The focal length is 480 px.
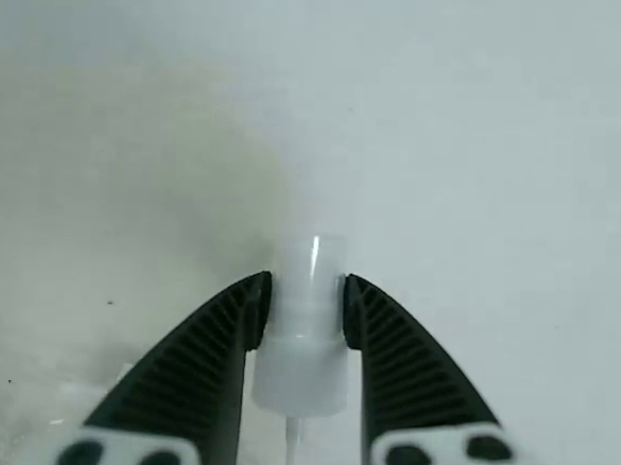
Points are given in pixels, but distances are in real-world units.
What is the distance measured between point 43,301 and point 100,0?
0.092 m

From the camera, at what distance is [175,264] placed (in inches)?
5.91

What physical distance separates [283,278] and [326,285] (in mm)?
12

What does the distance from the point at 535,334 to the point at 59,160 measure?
15.5 cm

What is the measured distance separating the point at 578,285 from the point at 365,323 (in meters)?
0.079

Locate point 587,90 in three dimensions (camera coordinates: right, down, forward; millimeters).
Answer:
(74, -38, 129)

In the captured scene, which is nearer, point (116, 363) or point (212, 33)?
point (212, 33)

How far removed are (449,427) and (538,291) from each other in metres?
0.087

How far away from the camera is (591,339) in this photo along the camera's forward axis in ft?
0.518

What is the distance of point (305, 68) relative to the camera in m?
0.128

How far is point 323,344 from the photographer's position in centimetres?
13.4

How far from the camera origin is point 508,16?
12.3cm

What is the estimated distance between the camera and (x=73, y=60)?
12.9cm

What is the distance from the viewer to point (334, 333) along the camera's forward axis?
13.5 centimetres

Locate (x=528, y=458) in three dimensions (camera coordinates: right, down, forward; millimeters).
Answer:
(33, 35, 73)

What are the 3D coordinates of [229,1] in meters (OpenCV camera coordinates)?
(-0.020, -0.058, 0.123)

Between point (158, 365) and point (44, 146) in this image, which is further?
point (44, 146)

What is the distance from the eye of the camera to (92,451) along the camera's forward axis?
7.4 cm

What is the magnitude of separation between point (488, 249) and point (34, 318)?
0.145m

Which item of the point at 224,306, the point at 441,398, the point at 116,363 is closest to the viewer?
the point at 441,398

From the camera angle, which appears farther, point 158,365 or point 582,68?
point 582,68

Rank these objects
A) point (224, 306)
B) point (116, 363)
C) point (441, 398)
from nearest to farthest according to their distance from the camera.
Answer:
1. point (441, 398)
2. point (224, 306)
3. point (116, 363)

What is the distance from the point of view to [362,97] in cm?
13.1
